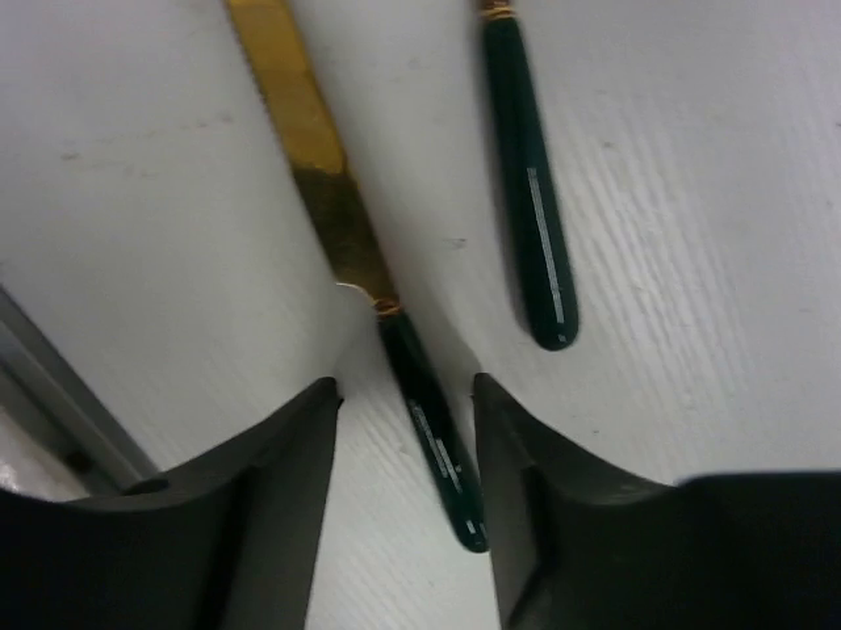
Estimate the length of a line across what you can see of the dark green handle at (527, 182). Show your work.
Actual size ≈ 1.2 cm
Edge pixels: (504, 187), (550, 179)
Size in pixels = √((550 - 504)² + (187 - 179)²) = 47 px
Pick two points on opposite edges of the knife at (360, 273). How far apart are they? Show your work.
Actual size ≈ 1.4 cm
Edge pixels: (339, 282), (385, 263)
Size in pixels = √((385 - 339)² + (282 - 263)²) = 50 px
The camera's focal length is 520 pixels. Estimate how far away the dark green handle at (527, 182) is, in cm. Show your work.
Distance = focal length × actual size / size in pixels = 520 × 1.2 / 47 = 13.3 cm
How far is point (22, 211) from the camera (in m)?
0.136
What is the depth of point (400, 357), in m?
0.145
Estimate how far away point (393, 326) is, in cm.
14.3
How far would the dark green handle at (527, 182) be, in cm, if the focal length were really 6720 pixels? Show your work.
Distance = focal length × actual size / size in pixels = 6720 × 1.2 / 47 = 171.6 cm
